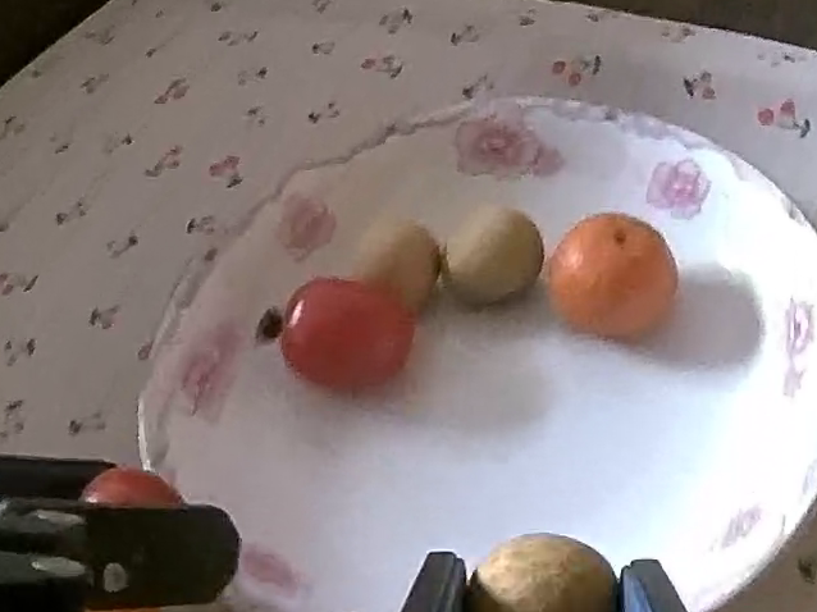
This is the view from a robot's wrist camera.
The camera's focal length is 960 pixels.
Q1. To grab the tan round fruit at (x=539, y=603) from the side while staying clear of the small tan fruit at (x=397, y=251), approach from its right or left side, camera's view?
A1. right

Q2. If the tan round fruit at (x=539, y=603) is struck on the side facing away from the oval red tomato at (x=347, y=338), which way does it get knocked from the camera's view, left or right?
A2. left

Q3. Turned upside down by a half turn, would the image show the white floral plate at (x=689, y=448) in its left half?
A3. yes

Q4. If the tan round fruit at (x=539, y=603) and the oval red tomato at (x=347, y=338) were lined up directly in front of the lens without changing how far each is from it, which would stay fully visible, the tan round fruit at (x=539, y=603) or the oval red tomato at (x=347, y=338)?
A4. the tan round fruit

